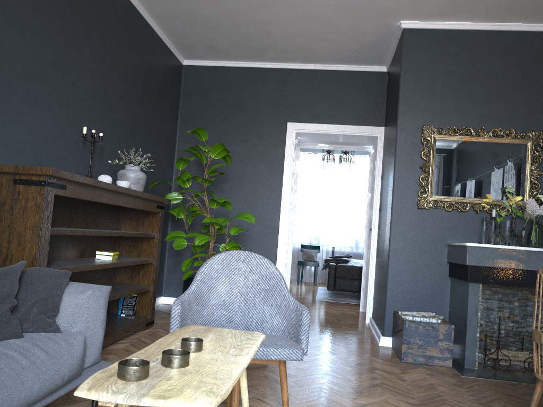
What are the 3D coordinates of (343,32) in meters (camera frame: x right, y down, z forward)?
(0.72, -1.79, 4.71)

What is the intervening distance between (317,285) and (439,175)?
5.59 meters

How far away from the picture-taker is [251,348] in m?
1.46

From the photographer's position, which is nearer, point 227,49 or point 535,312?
point 535,312

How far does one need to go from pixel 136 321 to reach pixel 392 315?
2267 millimetres

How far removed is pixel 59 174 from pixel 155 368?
1.74m

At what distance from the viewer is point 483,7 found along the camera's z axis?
4.03 m

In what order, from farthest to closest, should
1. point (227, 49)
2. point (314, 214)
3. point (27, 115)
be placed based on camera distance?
1. point (314, 214)
2. point (227, 49)
3. point (27, 115)

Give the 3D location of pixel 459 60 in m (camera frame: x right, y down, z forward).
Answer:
(1.73, -1.39, 4.34)

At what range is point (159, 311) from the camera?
5.07 metres

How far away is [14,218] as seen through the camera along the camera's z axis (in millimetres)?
2532

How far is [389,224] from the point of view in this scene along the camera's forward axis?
439cm

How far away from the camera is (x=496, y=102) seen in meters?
4.27

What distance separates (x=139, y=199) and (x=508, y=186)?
3201 millimetres

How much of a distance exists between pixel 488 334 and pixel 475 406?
1.52 meters

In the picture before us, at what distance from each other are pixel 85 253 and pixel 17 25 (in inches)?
67.3

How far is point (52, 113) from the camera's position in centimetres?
324

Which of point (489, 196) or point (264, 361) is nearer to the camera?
point (264, 361)

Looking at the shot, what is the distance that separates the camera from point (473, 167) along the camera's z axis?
4239 mm

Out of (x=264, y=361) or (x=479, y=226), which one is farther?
(x=479, y=226)

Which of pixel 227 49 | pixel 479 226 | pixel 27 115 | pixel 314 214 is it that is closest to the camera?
pixel 27 115

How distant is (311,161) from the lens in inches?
400

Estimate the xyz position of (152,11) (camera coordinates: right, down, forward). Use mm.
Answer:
(-1160, -1949, 4600)
